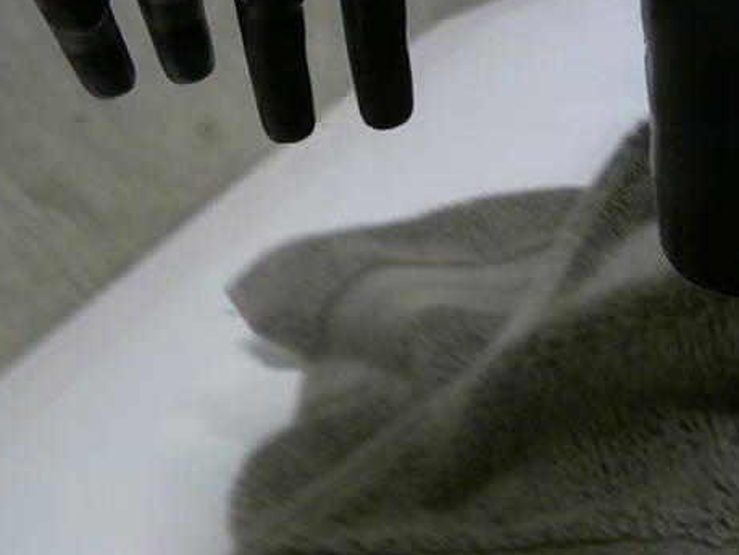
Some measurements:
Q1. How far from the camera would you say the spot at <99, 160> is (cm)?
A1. 64.9 centimetres

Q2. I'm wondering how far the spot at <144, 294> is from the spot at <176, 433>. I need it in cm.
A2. 26.0 centimetres

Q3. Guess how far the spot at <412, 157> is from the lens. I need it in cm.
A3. 55.6 centimetres

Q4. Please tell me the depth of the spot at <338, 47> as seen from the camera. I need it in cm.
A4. 84.7 centimetres

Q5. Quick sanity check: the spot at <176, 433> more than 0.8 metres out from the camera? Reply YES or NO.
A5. NO

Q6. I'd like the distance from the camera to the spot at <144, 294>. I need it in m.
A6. 0.577 metres

